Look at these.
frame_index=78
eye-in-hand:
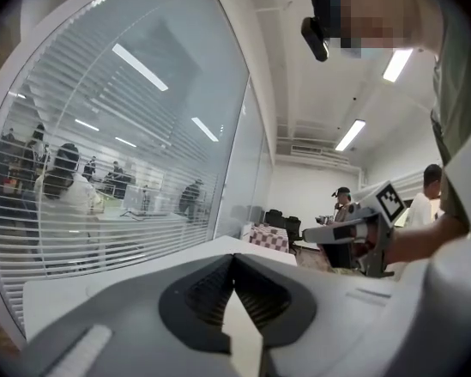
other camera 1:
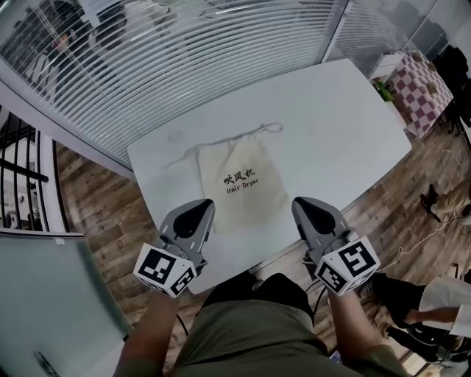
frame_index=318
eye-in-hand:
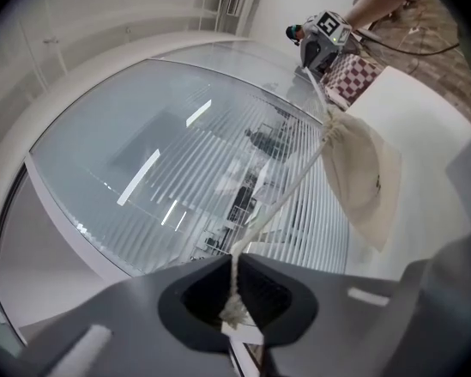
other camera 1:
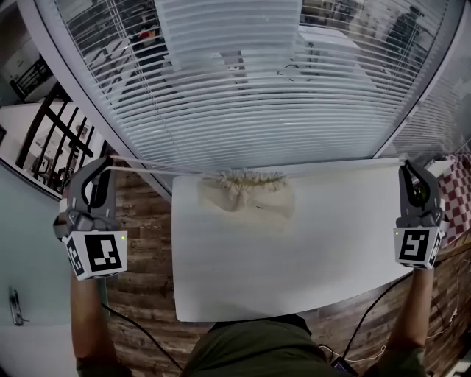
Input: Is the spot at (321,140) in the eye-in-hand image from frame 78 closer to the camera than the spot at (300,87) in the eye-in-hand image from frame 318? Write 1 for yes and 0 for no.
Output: 0
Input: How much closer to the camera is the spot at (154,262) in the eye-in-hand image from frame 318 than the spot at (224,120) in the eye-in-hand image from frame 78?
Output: 0.613 m.
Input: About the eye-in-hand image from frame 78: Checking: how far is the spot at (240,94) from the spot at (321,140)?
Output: ~3.474 m.
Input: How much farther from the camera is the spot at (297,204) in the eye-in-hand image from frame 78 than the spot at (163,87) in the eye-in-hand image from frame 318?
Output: 3.329 m.
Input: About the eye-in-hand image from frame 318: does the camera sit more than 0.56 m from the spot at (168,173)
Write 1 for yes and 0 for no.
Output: 0
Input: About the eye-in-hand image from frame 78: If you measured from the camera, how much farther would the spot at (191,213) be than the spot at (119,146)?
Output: ~0.377 m.
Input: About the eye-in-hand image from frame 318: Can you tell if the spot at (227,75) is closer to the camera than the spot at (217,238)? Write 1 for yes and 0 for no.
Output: 0
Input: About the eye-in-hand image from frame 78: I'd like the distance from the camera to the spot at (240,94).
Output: ~1.016 m.
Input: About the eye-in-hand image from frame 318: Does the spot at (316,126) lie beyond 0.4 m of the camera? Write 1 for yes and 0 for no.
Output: 1
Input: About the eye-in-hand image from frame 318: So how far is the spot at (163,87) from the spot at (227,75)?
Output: ~0.441 m.
